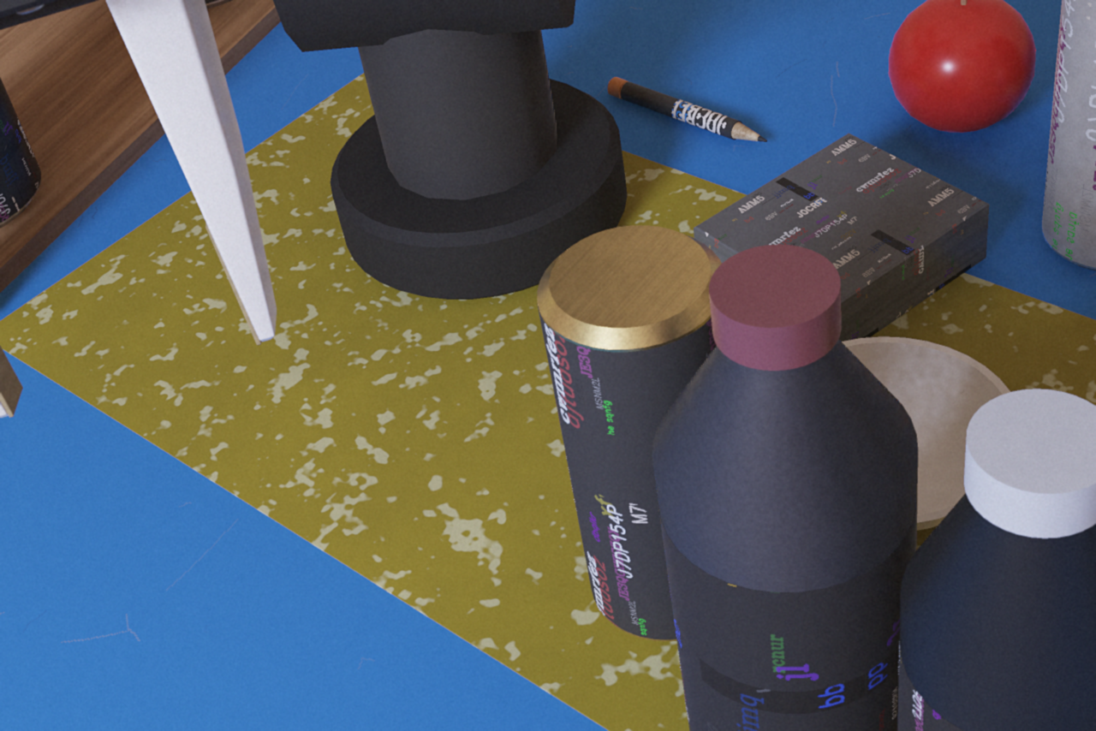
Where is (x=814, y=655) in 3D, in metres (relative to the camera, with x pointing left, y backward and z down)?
(-0.068, -0.395, 0.074)

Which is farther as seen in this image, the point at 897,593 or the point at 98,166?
the point at 98,166

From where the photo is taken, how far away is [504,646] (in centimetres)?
50.9

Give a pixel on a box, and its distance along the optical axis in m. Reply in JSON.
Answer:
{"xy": [861, 228], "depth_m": 0.599}

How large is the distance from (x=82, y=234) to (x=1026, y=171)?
42.6cm

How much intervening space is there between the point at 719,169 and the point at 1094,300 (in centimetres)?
17.6

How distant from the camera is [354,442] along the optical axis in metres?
0.592

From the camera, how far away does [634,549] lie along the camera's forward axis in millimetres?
468

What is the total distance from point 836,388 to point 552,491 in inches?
8.25

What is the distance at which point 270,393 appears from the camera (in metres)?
0.620

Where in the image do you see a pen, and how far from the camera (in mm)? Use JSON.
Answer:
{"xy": [682, 110], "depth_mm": 717}

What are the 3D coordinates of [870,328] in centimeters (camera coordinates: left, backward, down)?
(-12.3, -59.1, -1.4)

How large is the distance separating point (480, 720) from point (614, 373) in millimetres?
136

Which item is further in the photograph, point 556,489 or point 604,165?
point 604,165

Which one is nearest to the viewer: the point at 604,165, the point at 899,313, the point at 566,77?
the point at 899,313

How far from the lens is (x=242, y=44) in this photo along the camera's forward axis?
824 mm

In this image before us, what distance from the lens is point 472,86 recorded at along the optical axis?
605 mm

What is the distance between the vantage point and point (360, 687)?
19.92 inches

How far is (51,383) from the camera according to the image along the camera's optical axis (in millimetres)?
646
